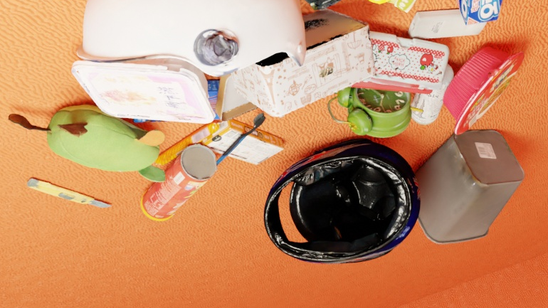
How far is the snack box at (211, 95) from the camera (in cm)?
105.8
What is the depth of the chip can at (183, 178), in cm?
121.8
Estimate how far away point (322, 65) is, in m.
0.899
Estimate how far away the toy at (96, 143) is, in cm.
102.2
